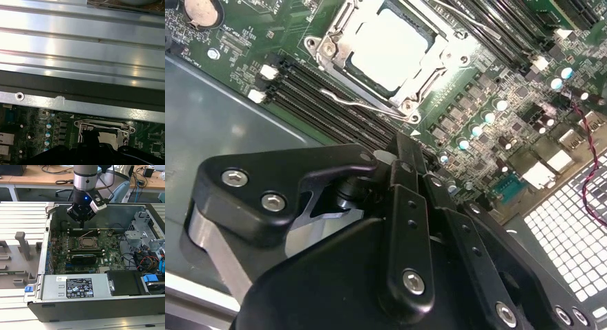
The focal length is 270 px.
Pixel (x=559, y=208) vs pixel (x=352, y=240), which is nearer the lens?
Pixel (x=352, y=240).
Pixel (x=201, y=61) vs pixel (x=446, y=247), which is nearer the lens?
Pixel (x=446, y=247).
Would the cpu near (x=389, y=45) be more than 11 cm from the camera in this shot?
Yes.
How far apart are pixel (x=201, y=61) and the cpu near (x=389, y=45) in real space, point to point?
14 cm.
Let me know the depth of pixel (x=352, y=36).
18 cm.
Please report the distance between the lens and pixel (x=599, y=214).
18 cm.
